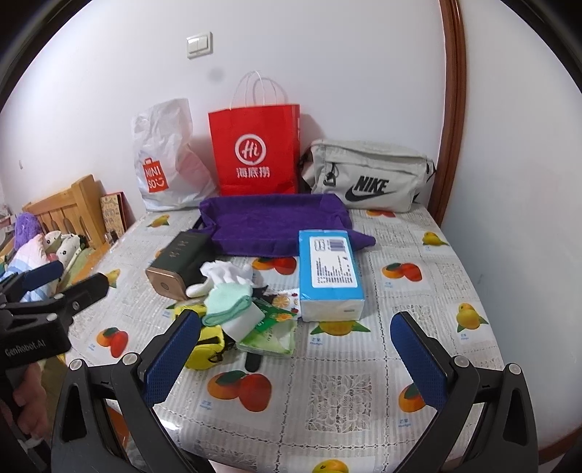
Does the purple towel or the blue tissue pack sit farther from the camera? purple towel
Before I do anything, I need to know how wide the blue tissue pack is. In cm, please. Just the number. 8.8
Could you tell me how far apart the blue tissue pack seen at column 330, row 285 and the purple towel seen at column 245, row 225 really are? In cm, please. Just the number. 29.9
